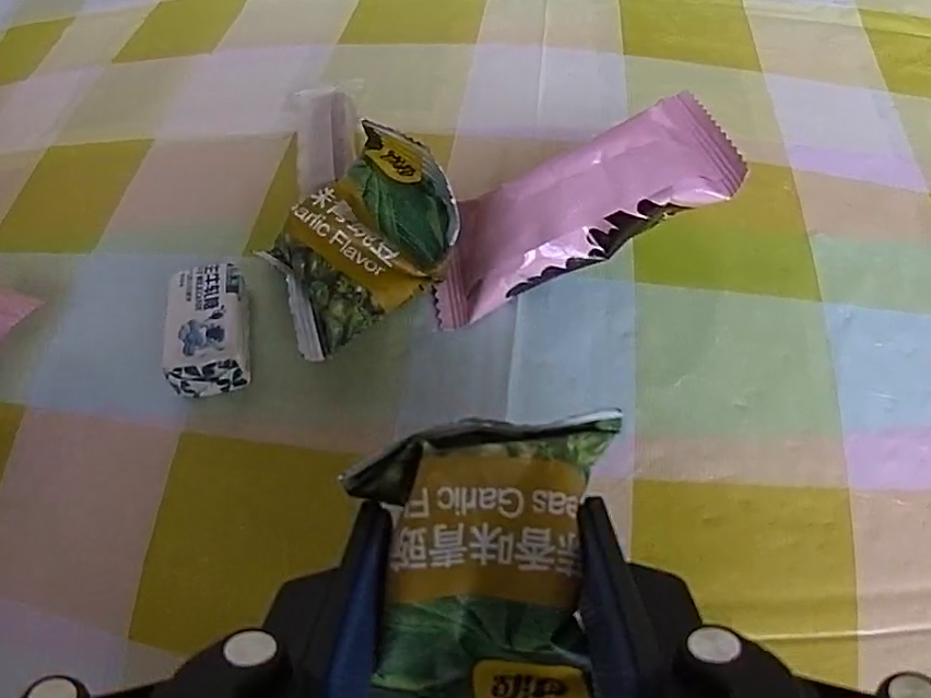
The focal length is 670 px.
### The pink snack pouch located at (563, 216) stays put while the green packet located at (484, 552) is moved to it. Is that move closer to the camera or farther from the camera?
Farther.

### Is the width of the pink snack pouch shorter than 0.068 metres? (Y/N)
Y.

### Which direction on screen, down or up, brings the pink snack pouch to the green packet?
Down.

